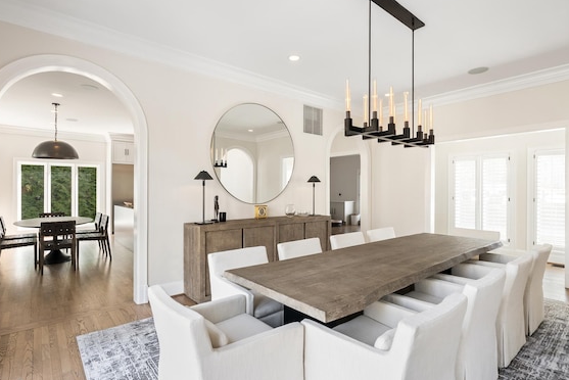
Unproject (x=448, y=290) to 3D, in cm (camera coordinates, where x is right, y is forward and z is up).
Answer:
(118, 226, -72)

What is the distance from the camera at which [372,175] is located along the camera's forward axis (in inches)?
247

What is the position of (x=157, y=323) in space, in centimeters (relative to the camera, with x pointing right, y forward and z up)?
(-62, 151, -65)

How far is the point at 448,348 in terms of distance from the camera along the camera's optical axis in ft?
4.67

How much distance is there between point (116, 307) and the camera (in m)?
3.32

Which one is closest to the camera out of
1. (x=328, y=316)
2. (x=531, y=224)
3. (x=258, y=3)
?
(x=328, y=316)

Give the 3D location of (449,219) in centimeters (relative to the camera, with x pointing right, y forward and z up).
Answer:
(359, 680, -63)

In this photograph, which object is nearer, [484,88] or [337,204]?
[484,88]

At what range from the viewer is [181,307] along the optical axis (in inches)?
53.5

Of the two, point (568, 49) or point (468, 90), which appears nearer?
point (568, 49)

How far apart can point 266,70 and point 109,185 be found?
647 centimetres

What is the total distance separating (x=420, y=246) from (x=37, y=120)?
318 inches

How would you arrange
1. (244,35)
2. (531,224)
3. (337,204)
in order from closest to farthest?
(244,35)
(531,224)
(337,204)

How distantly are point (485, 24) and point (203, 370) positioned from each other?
3.64 meters

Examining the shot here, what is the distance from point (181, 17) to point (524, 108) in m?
4.68

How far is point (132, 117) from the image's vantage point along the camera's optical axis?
3387mm

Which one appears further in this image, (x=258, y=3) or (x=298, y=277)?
(x=258, y=3)

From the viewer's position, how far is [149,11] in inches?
108

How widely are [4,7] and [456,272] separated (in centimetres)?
460

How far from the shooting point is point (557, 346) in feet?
8.56

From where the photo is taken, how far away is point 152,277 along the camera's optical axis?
3496 millimetres

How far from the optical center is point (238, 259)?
2408mm

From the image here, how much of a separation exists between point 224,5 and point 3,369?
326 cm
